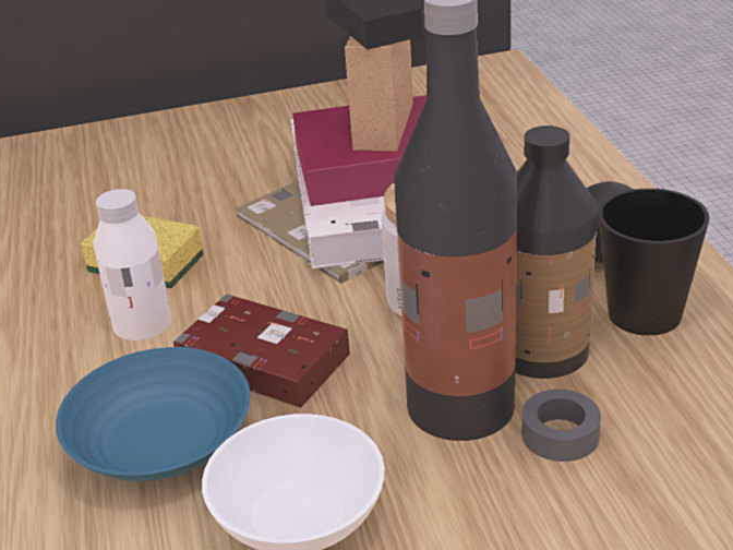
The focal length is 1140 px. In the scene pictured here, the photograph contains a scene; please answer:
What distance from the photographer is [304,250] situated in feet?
3.224

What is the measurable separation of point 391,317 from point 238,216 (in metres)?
0.218

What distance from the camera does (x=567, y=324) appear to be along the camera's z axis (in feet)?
2.660

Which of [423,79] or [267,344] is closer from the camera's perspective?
[267,344]

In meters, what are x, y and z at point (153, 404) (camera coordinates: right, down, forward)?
(-0.156, 0.095, 0.831)

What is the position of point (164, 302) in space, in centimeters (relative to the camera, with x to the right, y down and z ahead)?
(-16.1, 2.2, 90.5)

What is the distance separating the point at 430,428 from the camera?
78.8cm

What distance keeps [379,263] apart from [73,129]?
44.7cm

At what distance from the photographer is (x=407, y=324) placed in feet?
2.484

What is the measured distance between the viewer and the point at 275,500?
742 mm

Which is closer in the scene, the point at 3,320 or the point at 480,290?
the point at 480,290

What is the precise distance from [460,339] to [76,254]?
1.416 feet

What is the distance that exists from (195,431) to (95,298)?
0.210 meters

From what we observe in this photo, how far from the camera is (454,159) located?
677 millimetres

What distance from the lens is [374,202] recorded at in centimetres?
98.1

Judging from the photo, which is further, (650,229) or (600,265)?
(600,265)

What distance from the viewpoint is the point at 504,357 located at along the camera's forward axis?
0.760 m
